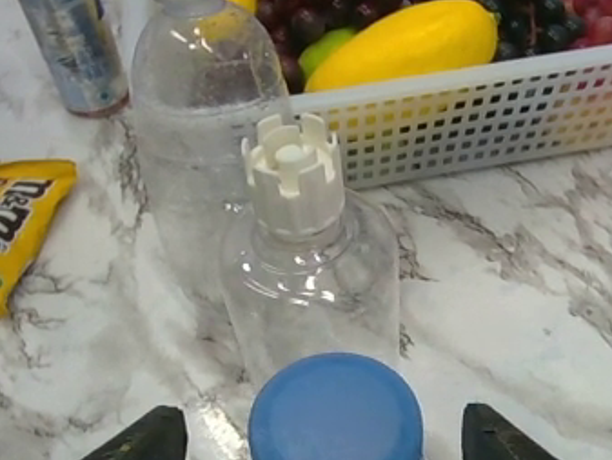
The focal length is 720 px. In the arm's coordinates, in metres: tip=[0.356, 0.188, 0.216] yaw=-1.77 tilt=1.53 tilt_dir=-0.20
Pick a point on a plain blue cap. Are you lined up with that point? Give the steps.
Plain blue cap: at (335, 424)
Going straight down, the gripper lands at: (320, 423)
Gap right in the image ≈ 0.004 m
Gap up in the image ≈ -0.009 m
Image right, in the arm's axes = (cos(yaw), sin(yaw)) = (cos(-1.77), sin(-1.77)) = (-0.198, -0.980)
Image up, in the arm's axes = (-sin(yaw), cos(yaw)) = (0.980, -0.198)
Move = gap right × image right + gap up × image up = 0.004 × (-0.198, -0.980) + (-0.009) × (0.980, -0.198) = (-0.010, -0.002) m
Target = tip + move = (0.356, 0.188) + (-0.010, -0.002) = (0.346, 0.186) m
Length of the move = √((-0.010)² + (-0.002)²) = 0.010 m
Lined up (within 0.02 m)? 0.010 < 0.02, so yes
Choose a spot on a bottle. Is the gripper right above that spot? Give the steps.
Bottle: at (306, 253)
Going straight down, the gripper lands at: (320, 423)
Gap right in the image ≈ -0.009 m
Gap up in the image ≈ 0.096 m
Image right, in the arm's axes = (cos(yaw), sin(yaw)) = (cos(-1.77), sin(-1.77)) = (-0.198, -0.980)
Image up, in the arm's axes = (-sin(yaw), cos(yaw)) = (0.980, -0.198)
Move = gap right × image right + gap up × image up = -0.009 × (-0.198, -0.980) + 0.096 × (0.980, -0.198) = (0.096, -0.010) m
Target = tip + move = (0.356, 0.188) + (0.096, -0.010) = (0.452, 0.178) m
Length of the move = √(0.096² + (-0.010)²) = 0.097 m
Lined up (within 0.02 m)? 0.097 ≥ 0.02, so no
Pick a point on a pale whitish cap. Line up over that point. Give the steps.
Pale whitish cap: at (295, 162)
Going straight down, the gripper lands at: (320, 423)
Gap right in the image ≈ -0.011 m
Gap up in the image ≈ 0.103 m
Image right, in the arm's axes = (cos(yaw), sin(yaw)) = (cos(-1.77), sin(-1.77)) = (-0.198, -0.980)
Image up, in the arm's axes = (-sin(yaw), cos(yaw)) = (0.980, -0.198)
Move = gap right × image right + gap up × image up = -0.011 × (-0.198, -0.980) + 0.103 × (0.980, -0.198) = (0.103, -0.010) m
Target = tip + move = (0.356, 0.188) + (0.103, -0.010) = (0.459, 0.178) m
Length of the move = √(0.103² + (-0.010)²) = 0.103 m
Lined up before the move (within 0.02 m)? 0.103 ≥ 0.02, so no
